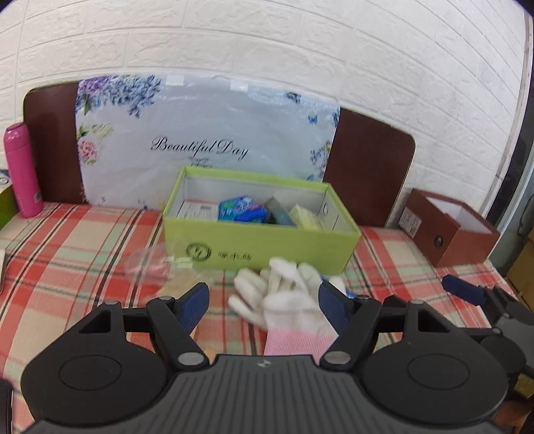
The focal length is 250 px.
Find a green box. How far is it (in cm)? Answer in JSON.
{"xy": [267, 252], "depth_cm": 34.3}
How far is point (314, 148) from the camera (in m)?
0.439
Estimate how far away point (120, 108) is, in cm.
33.9
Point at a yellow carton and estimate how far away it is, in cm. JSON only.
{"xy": [305, 217], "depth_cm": 44.4}
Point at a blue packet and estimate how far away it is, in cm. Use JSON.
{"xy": [242, 209], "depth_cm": 36.3}
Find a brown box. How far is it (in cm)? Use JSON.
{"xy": [451, 230], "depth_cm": 41.4}
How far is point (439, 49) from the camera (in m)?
0.347
